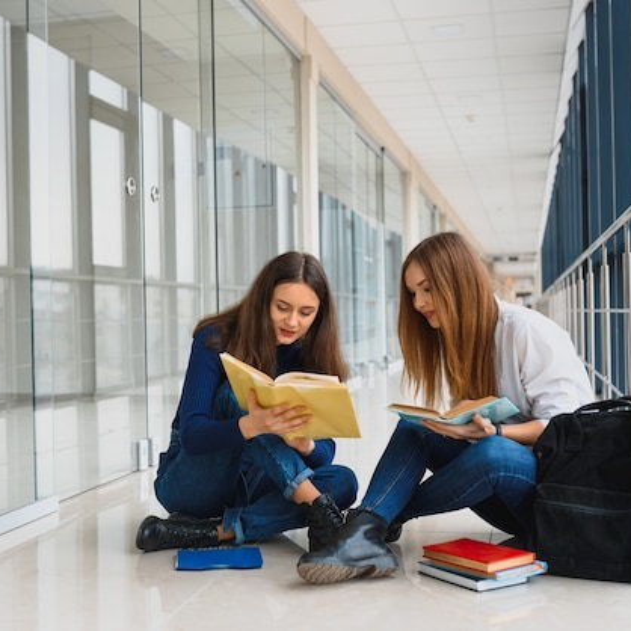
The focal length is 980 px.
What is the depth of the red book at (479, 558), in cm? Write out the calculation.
Opposite edges: (426, 545), (525, 565)
True size: about 23.8 cm
Size in pixels = sqrt((525 - 426)^2 + (565 - 545)^2) = 101 px
Distance from the camera = focal length * true size / size in pixels = 980 * 23.8 / 101 = 230.9 cm
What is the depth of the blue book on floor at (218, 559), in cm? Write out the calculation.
Opposite edges: (175, 559), (262, 556)
True size: about 22.7 cm
Size in pixels = sqrt((262 - 175)^2 + (559 - 556)^2) = 87 px
Distance from the camera = focal length * true size / size in pixels = 980 * 22.7 / 87 = 255.7 cm
